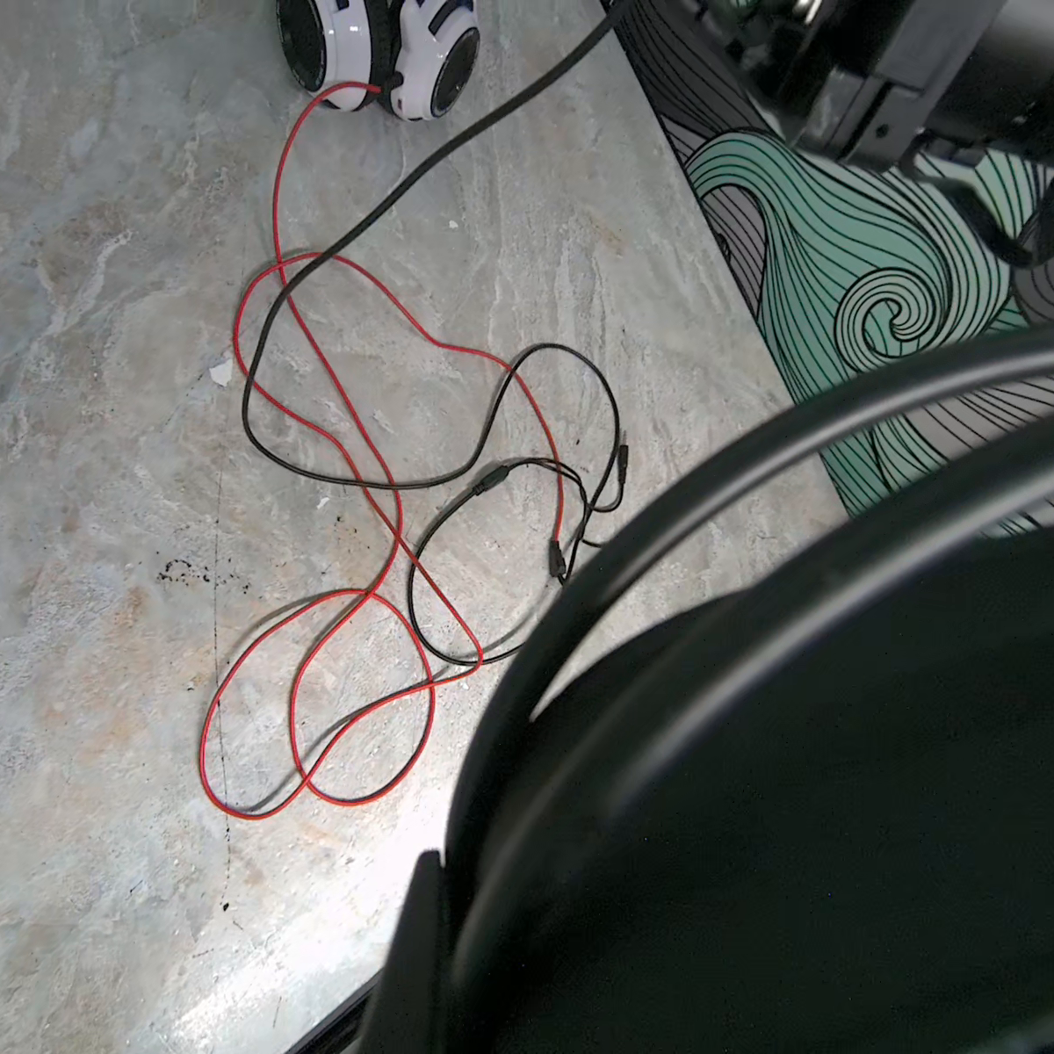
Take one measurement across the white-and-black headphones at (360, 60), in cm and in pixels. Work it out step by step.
Physical size ~ 15.1 cm
Edges: (286, 60), (474, 60)
Size in the image = 474 - 286 = 188 px
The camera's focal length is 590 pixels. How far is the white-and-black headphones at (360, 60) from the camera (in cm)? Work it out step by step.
Distance from the camera = focal length * physical size / size in the image = 590 * 15.1 / 188 = 47.4 cm
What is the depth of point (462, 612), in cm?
46.8
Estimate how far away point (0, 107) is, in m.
0.406
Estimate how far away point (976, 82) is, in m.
0.158
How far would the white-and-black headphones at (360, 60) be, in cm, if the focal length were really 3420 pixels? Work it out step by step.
Distance from the camera = focal length * physical size / size in the image = 3420 * 15.1 / 188 = 274.7 cm
